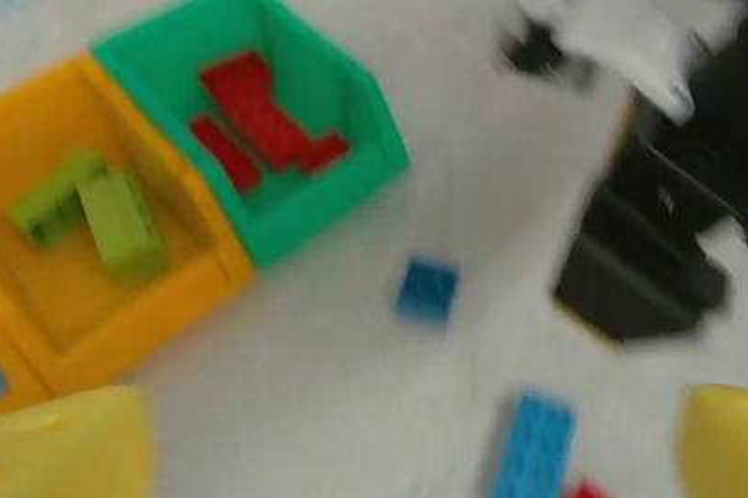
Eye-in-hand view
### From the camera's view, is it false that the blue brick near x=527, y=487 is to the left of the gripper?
yes

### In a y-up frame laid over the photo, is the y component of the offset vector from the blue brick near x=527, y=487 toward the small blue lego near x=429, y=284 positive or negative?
positive

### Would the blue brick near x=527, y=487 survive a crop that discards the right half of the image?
no

